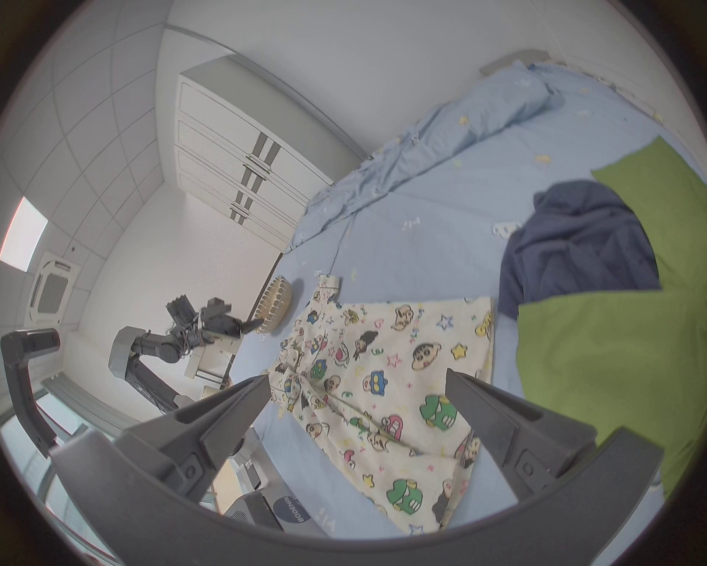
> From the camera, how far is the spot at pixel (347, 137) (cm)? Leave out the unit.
141.7
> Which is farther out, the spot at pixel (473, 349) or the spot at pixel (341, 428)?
spot at pixel (341, 428)
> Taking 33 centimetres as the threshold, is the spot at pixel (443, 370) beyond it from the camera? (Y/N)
N
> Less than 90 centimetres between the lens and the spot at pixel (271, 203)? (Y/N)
N
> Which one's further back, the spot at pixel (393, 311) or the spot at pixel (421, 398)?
spot at pixel (393, 311)
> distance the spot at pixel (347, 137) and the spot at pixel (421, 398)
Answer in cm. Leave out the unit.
187.0
